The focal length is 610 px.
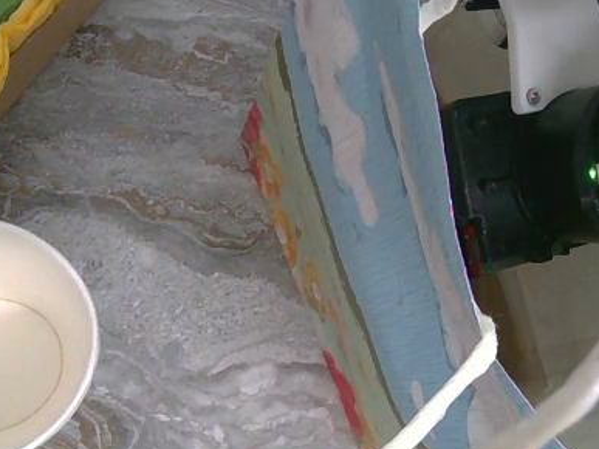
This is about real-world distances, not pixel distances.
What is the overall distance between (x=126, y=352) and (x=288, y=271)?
105 millimetres

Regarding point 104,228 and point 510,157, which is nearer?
point 510,157

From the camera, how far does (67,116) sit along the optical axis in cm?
36.0

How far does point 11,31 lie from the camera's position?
288 millimetres

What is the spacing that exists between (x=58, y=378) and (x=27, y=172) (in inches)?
4.52

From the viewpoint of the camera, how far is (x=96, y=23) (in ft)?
1.255

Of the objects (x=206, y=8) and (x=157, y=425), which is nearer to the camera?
(x=157, y=425)

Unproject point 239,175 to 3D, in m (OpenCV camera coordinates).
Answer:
(-0.036, -0.029, 0.384)

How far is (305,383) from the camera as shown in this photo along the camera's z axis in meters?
0.358

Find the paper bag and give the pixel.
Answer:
[372, 180]

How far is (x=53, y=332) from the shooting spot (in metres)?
0.303

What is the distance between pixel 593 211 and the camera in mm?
188

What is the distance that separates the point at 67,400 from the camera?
22.6 centimetres

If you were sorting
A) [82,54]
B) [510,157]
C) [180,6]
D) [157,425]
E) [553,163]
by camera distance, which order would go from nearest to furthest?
[553,163], [510,157], [157,425], [82,54], [180,6]

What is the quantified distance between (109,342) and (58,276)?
0.307 ft

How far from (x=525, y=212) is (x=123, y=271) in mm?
220

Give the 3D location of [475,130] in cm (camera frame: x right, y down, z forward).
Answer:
(6.4, -3.4, 21.8)

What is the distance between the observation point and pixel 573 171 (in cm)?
19.2
